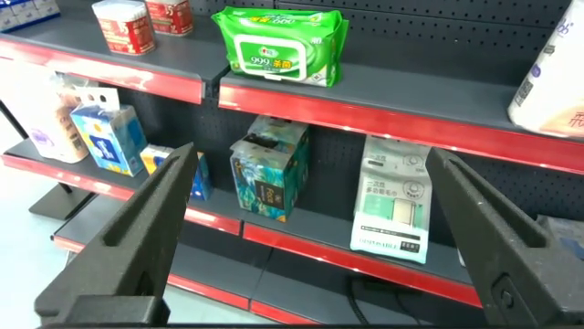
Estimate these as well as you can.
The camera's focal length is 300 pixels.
farther of the point at (96, 70) and the point at (31, 22):
point at (31, 22)
est. distance the point at (13, 164) to the point at (31, 22) (inches):
21.0
the point at (381, 282) camera depth (inches):
40.2
